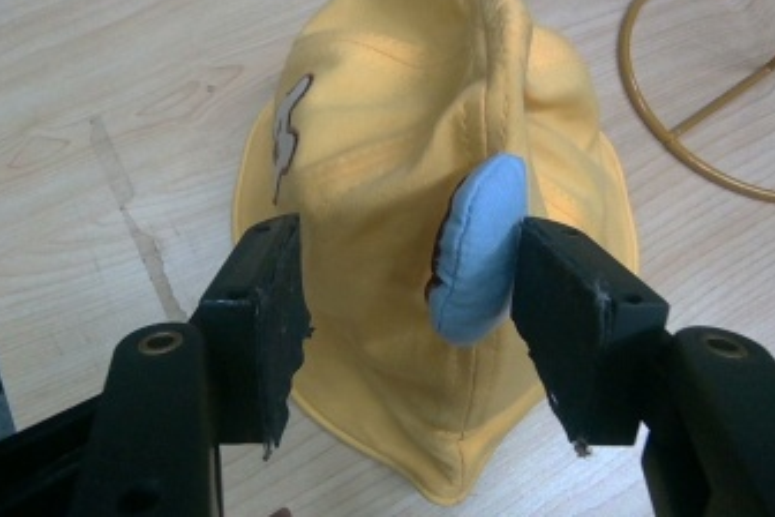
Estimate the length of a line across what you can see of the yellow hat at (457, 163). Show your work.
True size ≈ 17.7 cm
Opposite edges: (293, 393), (552, 33)
Size in pixels = √((552 − 293)² + (393 − 33)²) = 443 px
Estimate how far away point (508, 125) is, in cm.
12.0
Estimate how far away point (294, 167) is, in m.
0.156
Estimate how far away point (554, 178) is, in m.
0.168
